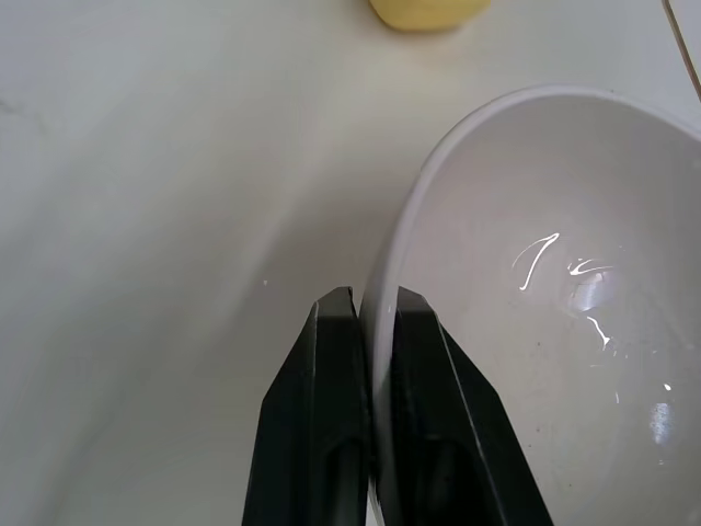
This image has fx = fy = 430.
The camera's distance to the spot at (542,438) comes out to 13.1 cm.
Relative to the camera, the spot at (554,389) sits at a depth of 13.5 cm.
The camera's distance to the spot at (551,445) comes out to 13.1 cm.
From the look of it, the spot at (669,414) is 13.7 cm from the camera.
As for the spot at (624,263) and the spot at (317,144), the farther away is the spot at (317,144).
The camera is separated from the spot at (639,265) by 14.1 cm.
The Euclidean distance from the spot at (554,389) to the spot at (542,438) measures 1.6 cm.
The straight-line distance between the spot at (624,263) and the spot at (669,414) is 5.0 cm.
